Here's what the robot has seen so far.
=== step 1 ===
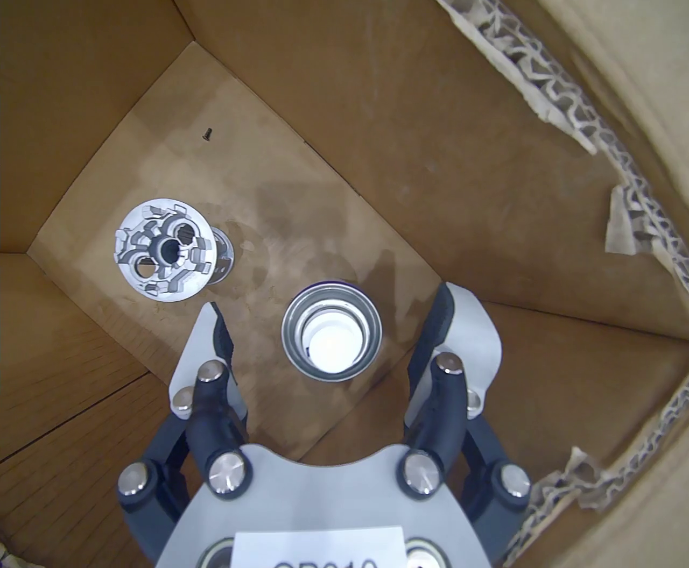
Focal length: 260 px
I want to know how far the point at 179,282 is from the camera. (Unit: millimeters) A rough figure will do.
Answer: 127mm
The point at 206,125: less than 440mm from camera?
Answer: yes
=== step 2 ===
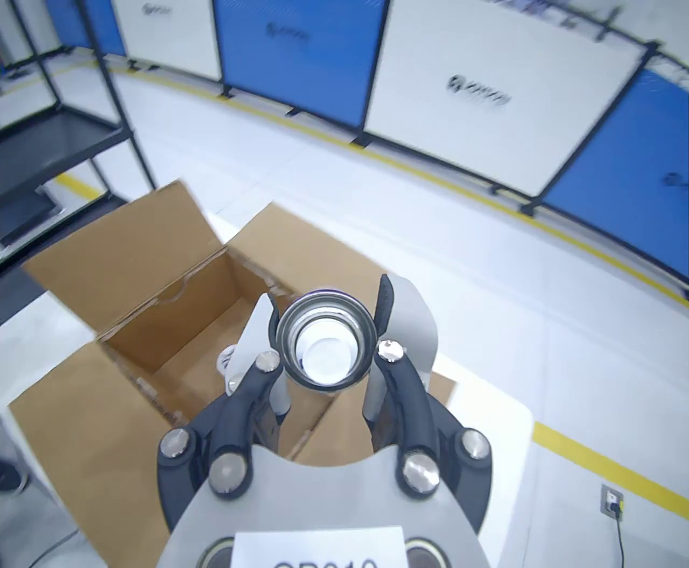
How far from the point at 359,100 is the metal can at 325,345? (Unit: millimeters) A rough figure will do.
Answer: 2533mm
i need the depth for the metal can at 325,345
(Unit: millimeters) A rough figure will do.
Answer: 101mm
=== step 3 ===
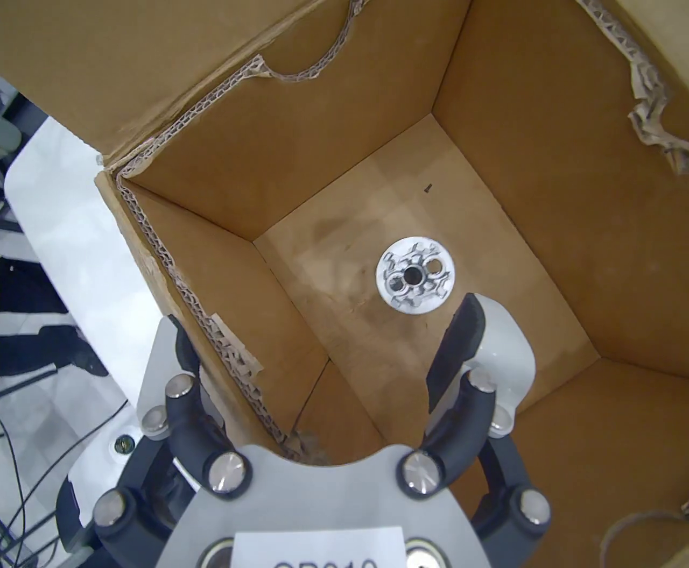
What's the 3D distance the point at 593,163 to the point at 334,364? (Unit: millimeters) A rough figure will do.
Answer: 242mm
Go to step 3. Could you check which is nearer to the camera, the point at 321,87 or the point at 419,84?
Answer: the point at 321,87
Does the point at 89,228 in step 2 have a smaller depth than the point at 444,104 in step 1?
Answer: no
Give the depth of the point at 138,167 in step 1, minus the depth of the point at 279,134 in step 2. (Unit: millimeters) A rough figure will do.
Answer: -2032mm
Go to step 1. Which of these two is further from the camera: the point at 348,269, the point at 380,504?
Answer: the point at 348,269
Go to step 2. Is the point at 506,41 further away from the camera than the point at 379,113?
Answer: no
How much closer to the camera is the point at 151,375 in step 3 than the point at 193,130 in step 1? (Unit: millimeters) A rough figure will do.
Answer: 102mm
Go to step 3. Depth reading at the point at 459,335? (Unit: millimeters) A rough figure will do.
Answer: 89mm
